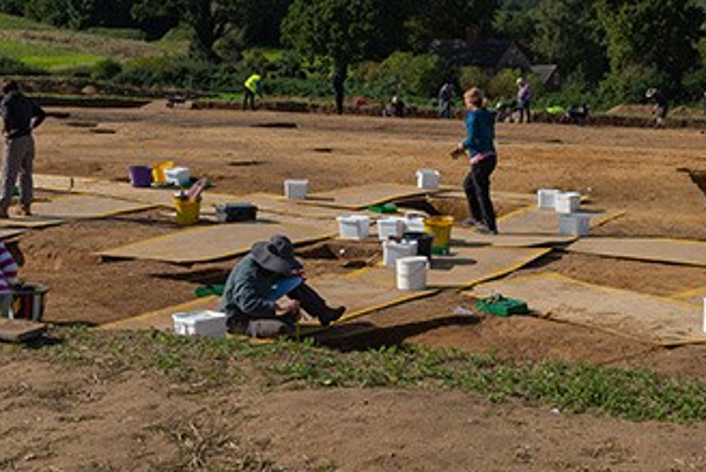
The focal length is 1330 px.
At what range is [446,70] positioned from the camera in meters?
48.7

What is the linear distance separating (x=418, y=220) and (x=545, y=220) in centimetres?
226

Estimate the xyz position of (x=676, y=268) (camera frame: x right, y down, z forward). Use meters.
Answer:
(3.03, 0.30, 12.42)

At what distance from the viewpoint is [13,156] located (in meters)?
14.5

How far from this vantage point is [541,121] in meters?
37.6

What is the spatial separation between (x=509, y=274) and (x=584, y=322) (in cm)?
194

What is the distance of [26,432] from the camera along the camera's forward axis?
6.35 metres

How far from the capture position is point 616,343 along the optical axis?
30.4 feet

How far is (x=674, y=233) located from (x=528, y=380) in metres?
7.60

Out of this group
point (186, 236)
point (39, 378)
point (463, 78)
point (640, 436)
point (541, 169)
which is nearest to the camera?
point (640, 436)

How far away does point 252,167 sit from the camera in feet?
68.9

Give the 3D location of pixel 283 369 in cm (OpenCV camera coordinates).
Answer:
(-39, 74, 743)

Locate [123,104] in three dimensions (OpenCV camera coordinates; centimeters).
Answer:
(-688, -395, 4001)

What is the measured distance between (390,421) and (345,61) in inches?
2438

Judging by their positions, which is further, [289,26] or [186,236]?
[289,26]

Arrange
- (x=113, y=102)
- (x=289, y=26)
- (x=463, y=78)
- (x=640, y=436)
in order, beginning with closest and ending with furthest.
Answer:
(x=640, y=436), (x=113, y=102), (x=463, y=78), (x=289, y=26)

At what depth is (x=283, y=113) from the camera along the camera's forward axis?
39039 mm

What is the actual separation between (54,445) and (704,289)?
677 cm

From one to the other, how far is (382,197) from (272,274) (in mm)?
8182

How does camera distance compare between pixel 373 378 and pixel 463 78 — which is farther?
pixel 463 78

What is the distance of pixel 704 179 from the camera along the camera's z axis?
21324 millimetres

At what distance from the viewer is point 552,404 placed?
6897 mm

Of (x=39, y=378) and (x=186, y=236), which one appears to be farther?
(x=186, y=236)
